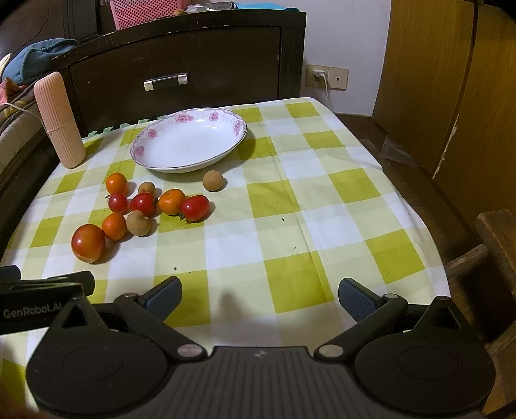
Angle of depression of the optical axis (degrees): 47
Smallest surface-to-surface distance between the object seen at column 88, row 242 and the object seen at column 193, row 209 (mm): 88
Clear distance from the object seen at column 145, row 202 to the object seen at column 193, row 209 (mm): 34
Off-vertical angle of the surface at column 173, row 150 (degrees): 86
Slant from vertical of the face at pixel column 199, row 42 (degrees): 2
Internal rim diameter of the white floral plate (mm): 172
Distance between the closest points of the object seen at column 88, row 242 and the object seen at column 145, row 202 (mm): 49
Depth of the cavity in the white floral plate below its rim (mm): 27
